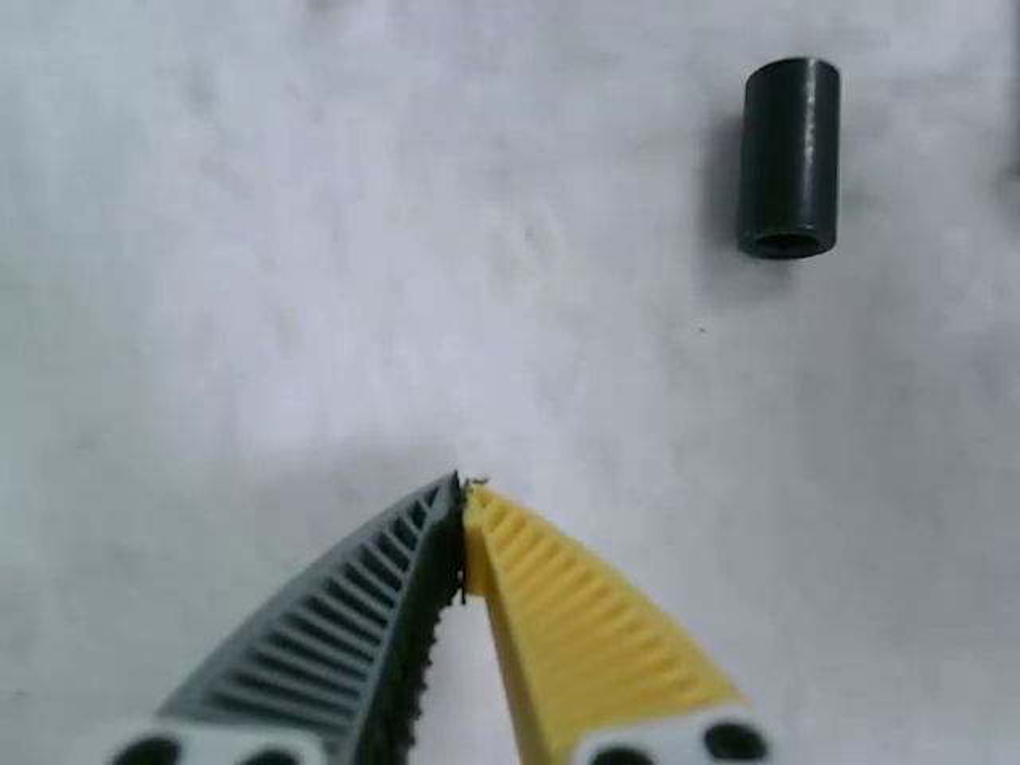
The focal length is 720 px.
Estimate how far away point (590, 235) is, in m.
0.148
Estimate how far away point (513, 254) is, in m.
0.148
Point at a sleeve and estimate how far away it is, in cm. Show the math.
Pixel: (789, 158)
Endpoints: (786, 259), (790, 58)
Span in pixels = √((790 - 786)² + (259 - 58)²) = 201 px
Actual span ≈ 3.7 cm
Distance = focal length · actual span / span in pixels = 720 · 3.7 / 201 = 13.3 cm
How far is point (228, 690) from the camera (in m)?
0.080
